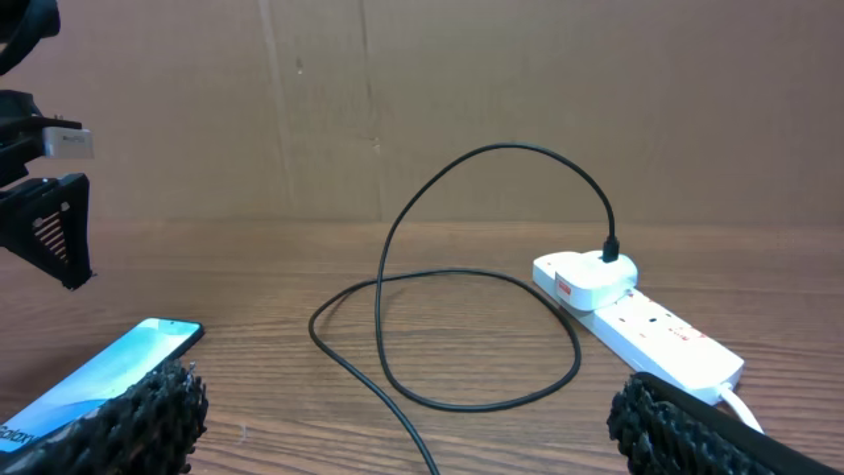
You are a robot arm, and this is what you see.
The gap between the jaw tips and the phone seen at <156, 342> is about 0.403 m.
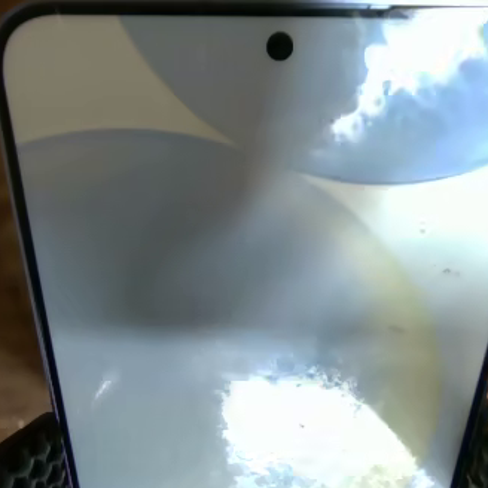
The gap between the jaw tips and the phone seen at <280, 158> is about 0.057 m.
